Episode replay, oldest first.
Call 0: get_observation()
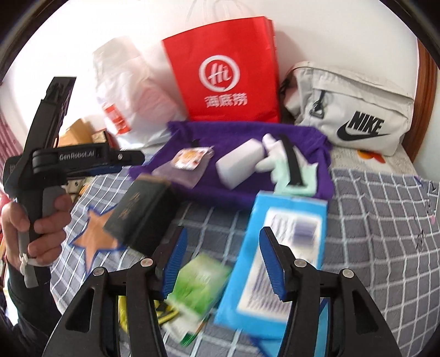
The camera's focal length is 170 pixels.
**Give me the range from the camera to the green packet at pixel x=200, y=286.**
0.159m

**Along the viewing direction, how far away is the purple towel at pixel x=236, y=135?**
0.382m

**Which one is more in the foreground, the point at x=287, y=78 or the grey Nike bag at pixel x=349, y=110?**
the grey Nike bag at pixel x=349, y=110

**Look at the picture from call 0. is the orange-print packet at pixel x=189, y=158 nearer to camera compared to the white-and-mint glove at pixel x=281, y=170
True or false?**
false

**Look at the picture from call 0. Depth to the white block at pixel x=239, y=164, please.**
0.261m

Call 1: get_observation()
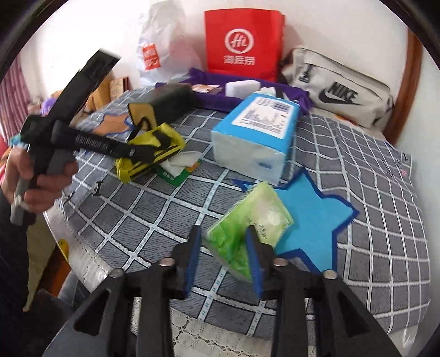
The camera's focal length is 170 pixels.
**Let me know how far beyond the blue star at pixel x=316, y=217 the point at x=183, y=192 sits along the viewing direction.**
0.029m

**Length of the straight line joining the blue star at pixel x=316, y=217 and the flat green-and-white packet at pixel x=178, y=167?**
0.181m

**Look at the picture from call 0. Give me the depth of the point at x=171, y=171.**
0.312m

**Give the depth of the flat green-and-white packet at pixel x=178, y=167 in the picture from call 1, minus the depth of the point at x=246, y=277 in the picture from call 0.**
0.073m

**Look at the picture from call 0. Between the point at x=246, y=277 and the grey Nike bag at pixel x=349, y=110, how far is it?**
0.350m

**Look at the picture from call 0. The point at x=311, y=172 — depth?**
0.241m

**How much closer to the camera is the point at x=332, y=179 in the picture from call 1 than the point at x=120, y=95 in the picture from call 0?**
0.092m

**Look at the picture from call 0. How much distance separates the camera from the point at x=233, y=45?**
0.240m

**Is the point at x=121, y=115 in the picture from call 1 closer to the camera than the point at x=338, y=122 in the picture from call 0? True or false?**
false

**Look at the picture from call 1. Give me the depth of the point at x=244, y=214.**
0.127m

